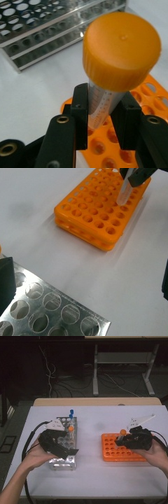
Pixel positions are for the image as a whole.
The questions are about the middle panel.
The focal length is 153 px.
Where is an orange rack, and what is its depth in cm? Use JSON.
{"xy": [98, 217], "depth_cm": 27.0}
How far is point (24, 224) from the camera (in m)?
0.31
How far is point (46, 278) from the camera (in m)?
0.25
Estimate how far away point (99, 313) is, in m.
0.23
